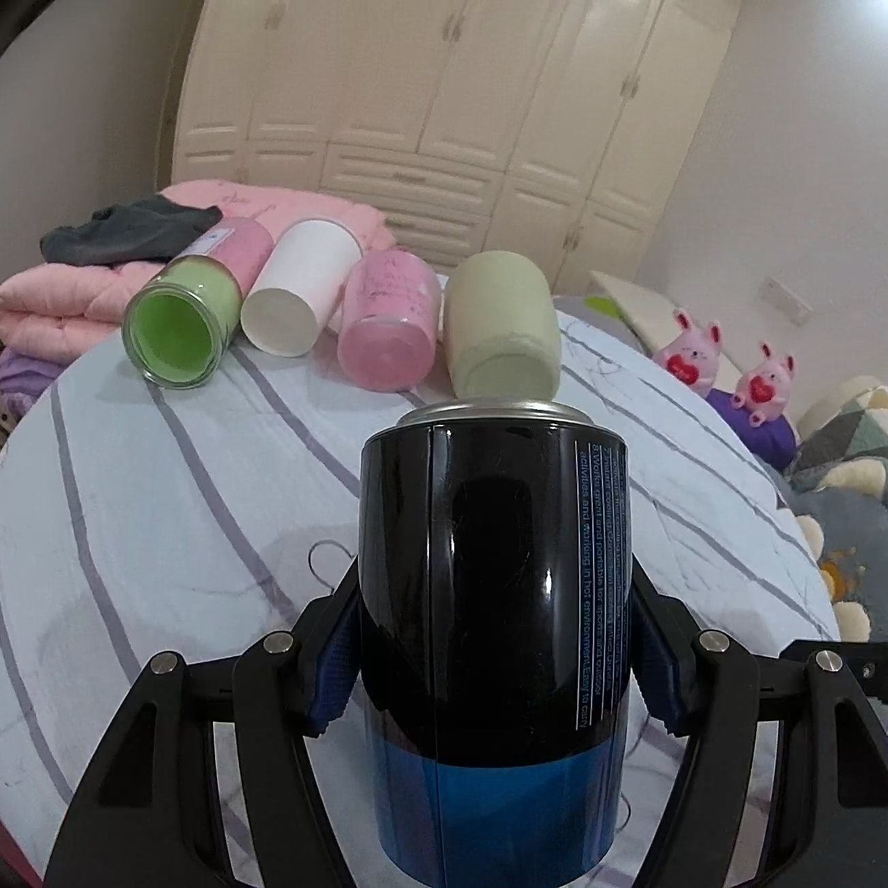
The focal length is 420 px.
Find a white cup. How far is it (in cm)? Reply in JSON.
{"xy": [300, 287], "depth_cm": 20.9}
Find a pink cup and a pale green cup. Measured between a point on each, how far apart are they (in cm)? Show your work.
Pink cup: pixel (389, 320), depth ≈ 20.7 cm
Pale green cup: pixel (502, 328), depth ≈ 21.5 cm
Offset across the image ≈ 5.9 cm
Depth offset = 21.5 - 20.7 = 0.8 cm
Distance = sqrt(offset across the image^2 + depth offset^2) = sqrt(5.9^2 + 0.8^2) = 6.0 cm
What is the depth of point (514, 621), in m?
0.07
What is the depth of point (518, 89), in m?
1.28
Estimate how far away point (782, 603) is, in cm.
19.7
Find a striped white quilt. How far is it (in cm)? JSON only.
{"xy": [160, 533], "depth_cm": 13.1}
